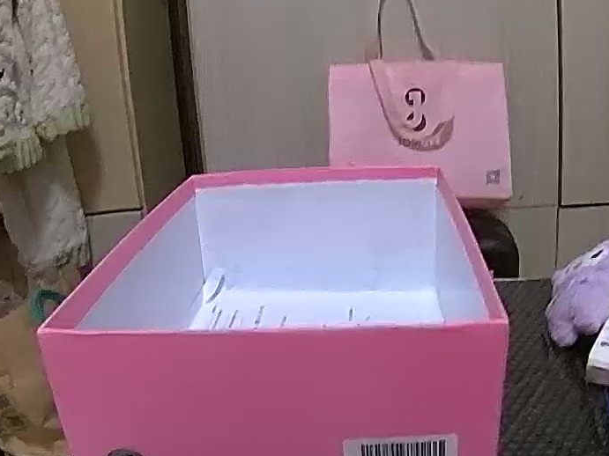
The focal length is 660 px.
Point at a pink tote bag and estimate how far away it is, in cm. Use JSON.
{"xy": [441, 113], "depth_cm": 110.3}
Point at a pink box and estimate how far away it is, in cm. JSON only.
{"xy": [293, 340], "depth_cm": 26.4}
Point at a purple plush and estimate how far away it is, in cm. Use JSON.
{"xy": [588, 288], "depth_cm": 46.4}
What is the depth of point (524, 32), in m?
1.151
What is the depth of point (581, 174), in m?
1.285
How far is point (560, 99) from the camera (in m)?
1.213
